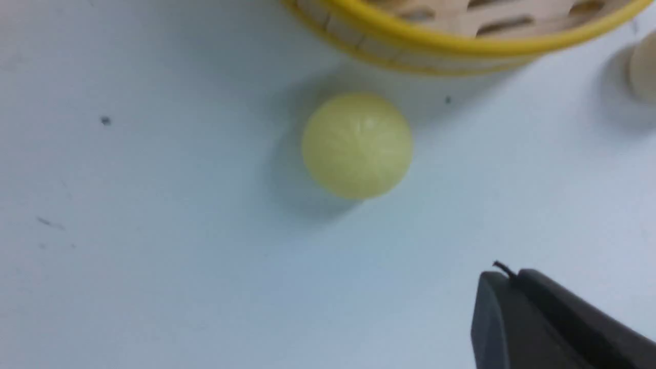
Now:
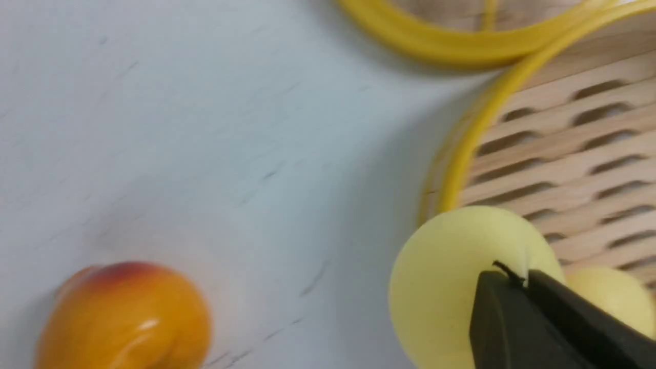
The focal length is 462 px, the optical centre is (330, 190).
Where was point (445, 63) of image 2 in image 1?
out of view
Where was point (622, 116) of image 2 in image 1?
out of view
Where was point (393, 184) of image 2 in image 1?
out of view
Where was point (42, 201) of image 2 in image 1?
out of view
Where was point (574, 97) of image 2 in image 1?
out of view
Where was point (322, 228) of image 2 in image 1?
out of view
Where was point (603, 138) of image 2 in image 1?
out of view
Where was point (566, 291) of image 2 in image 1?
on the gripper
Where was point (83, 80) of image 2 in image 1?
out of view
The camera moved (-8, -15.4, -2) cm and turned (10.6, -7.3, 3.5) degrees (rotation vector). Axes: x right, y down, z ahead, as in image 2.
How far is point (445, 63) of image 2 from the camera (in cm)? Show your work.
In image 1: out of view, so can't triangulate
Estimated depth ≈ 27.6 cm
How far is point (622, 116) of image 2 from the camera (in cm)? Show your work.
In image 1: out of view, so can't triangulate
Estimated depth ≈ 25.0 cm
